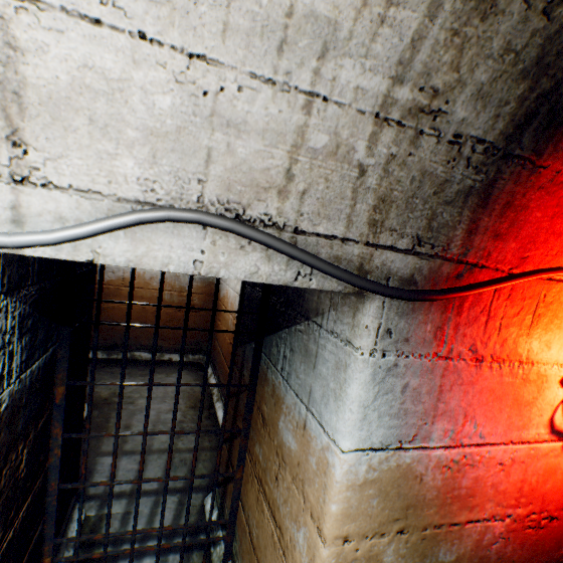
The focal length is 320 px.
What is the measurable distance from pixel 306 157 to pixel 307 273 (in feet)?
1.01

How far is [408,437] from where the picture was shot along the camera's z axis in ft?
3.70

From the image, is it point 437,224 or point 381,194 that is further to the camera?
point 437,224

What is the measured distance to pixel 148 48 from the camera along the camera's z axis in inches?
25.1

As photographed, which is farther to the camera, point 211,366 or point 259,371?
point 211,366

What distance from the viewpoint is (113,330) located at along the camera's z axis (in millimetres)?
5350

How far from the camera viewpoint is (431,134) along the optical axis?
87 centimetres

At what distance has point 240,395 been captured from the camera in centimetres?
231

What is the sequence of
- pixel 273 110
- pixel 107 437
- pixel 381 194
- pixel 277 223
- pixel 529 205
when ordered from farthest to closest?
pixel 107 437, pixel 529 205, pixel 381 194, pixel 277 223, pixel 273 110

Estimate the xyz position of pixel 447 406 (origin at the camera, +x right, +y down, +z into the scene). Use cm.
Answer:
(59, 45, 117)

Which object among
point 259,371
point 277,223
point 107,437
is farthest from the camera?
point 107,437

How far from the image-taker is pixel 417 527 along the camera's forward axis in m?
1.20

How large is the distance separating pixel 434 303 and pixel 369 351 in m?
0.28

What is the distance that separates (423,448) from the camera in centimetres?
116

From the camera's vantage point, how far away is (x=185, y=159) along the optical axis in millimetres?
737

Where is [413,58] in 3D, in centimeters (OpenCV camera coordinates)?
(30, -51, 77)

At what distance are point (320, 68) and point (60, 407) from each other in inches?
74.6

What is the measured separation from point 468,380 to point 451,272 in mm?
419

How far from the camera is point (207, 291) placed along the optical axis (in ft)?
19.0

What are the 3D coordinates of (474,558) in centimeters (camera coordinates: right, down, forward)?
(79, 114, 133)

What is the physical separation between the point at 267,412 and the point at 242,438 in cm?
39

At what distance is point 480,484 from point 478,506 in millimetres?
100

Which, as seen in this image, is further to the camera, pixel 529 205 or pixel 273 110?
pixel 529 205
